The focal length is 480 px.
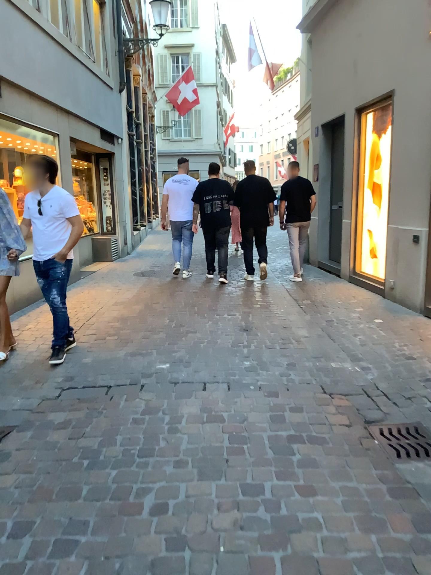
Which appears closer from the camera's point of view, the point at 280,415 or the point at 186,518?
the point at 186,518

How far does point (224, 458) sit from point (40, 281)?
7.41 feet

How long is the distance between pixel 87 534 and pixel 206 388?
1.44 meters

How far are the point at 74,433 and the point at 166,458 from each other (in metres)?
0.66

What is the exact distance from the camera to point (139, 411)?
2832mm

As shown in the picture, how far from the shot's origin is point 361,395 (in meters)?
3.16

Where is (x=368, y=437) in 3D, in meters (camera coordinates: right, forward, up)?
(0.83, 2.60, -0.85)

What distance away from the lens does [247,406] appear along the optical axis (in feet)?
9.57

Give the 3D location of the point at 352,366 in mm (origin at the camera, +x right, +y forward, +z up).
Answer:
(1068, 3719, -658)

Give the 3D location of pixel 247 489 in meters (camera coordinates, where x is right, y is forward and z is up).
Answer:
(0.14, 2.10, -0.91)

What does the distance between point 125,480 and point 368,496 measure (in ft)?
3.61

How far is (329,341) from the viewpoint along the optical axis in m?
4.36

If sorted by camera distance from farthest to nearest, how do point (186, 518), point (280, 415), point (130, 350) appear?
1. point (130, 350)
2. point (280, 415)
3. point (186, 518)

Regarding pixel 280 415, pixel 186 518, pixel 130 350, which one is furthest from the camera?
pixel 130 350

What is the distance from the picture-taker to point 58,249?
3.91m

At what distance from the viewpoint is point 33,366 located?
388 cm

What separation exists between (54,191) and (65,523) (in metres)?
2.68

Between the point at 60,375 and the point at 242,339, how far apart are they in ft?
5.45

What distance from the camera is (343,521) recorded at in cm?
185

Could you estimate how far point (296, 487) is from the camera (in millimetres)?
2105

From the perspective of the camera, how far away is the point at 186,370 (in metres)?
3.63

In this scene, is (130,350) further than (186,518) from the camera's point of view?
Yes
